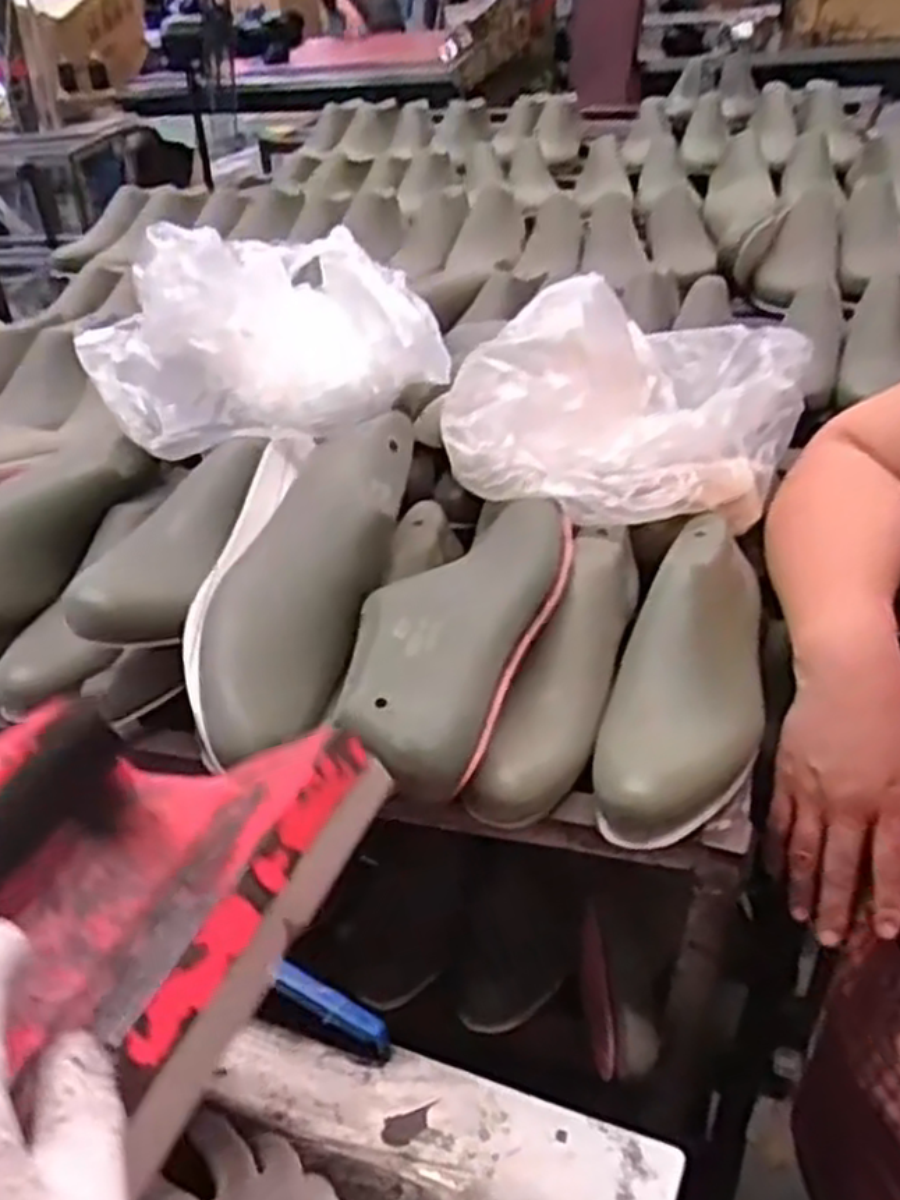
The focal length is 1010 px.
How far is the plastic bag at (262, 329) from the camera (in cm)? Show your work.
Edges: (79, 363), (423, 301)
True size ≈ 25.9 cm
Apparent size = √((423 - 79)² + (363 - 301)²) = 350 px
Depth = focal length · true size / apparent size = 1010 · 25.9 / 350 = 74.7 cm
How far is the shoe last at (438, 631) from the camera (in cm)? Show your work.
Edges: (551, 500), (405, 792)
True size ≈ 21.1 cm
Apparent size = √((551 - 405)² + (792 - 500)²) = 326 px
Depth = focal length · true size / apparent size = 1010 · 21.1 / 326 = 65.4 cm
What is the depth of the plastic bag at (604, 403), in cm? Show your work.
Edges: (461, 362), (787, 451)
True size ≈ 25.2 cm
Apparent size = √((787 - 461)² + (451 - 362)²) = 338 px
Depth = focal length · true size / apparent size = 1010 · 25.2 / 338 = 75.3 cm
